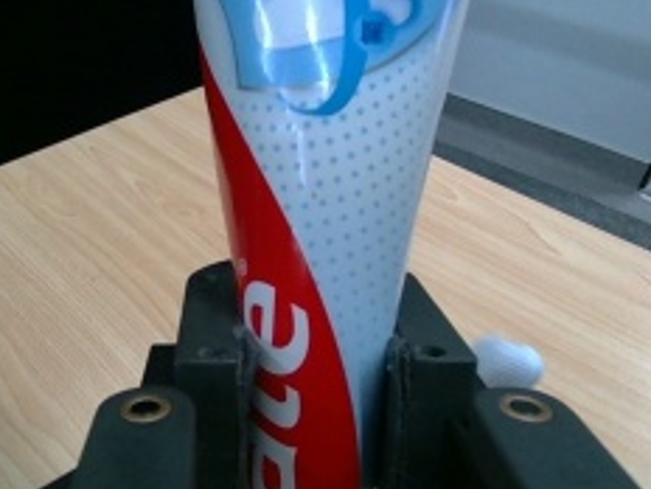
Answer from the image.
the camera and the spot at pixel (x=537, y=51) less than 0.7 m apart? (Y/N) N
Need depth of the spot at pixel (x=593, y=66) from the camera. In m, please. 1.56 m
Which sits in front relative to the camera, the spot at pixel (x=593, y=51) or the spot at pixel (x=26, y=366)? The spot at pixel (x=26, y=366)
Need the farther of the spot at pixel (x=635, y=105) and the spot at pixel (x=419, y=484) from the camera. The spot at pixel (x=635, y=105)
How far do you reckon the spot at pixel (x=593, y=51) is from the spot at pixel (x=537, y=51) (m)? 0.13 m
